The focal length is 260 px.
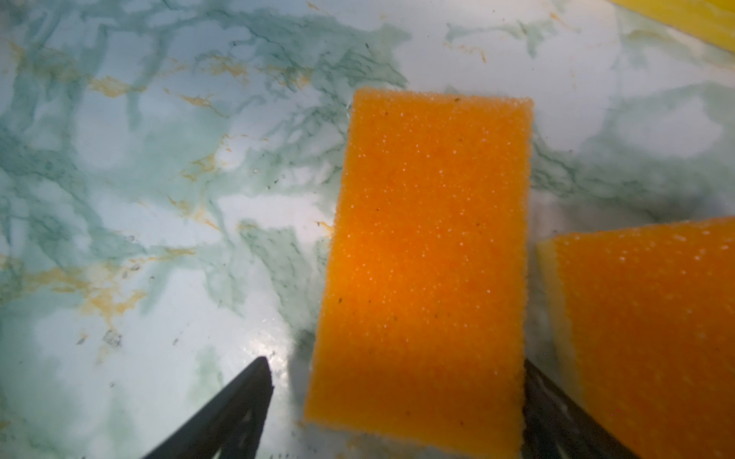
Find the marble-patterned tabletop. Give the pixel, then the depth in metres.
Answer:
(159, 198), 0.131 metres

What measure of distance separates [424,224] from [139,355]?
5.50 inches

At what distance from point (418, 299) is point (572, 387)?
0.061 metres

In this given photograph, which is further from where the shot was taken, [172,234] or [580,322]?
[172,234]

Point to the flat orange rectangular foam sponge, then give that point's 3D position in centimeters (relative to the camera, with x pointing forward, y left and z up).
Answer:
(429,246), at (9.6, -1.9, -0.7)

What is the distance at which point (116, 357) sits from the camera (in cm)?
11.8

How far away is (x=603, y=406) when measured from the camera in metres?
0.081

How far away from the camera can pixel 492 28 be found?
13.1 centimetres

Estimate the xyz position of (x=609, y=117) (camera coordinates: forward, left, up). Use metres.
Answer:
(0.117, -0.105, 0.046)

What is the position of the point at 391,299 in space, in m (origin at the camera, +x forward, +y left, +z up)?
(0.091, -0.005, -0.024)

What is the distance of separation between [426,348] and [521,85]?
0.120m

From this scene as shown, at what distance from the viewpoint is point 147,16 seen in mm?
155

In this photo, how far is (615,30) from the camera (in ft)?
0.409

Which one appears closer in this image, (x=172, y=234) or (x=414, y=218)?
(x=414, y=218)

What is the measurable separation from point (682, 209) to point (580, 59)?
3.02 inches

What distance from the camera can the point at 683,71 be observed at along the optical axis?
11.8 centimetres

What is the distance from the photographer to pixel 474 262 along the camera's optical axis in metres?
0.094

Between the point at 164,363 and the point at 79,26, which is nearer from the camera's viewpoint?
the point at 164,363

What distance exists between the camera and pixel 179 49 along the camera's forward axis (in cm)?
14.8
